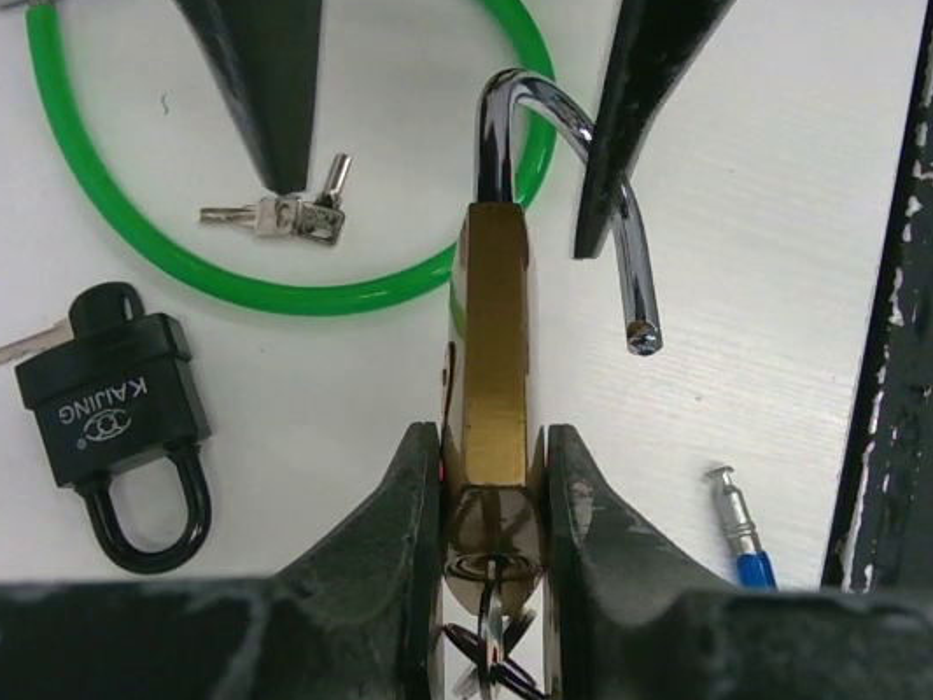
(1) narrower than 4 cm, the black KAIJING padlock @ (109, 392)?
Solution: Nope.
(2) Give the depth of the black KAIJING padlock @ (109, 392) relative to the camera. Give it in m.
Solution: Its depth is about 0.265 m.
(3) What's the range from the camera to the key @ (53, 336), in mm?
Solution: Roughly 295 mm.
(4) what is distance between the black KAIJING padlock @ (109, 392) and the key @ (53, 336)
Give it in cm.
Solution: About 5.3 cm.
